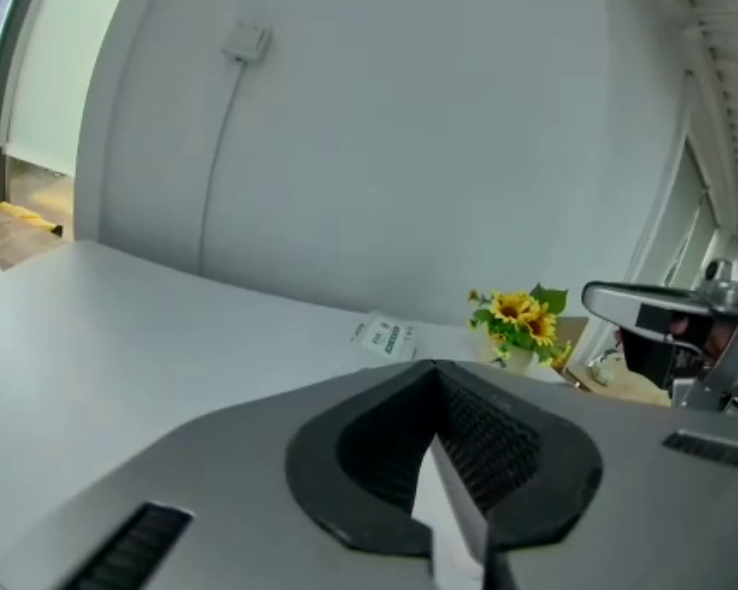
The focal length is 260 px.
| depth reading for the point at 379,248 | 66.9 centimeters |
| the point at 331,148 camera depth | 53.0 centimeters |
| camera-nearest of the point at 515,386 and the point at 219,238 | The point at 515,386 |
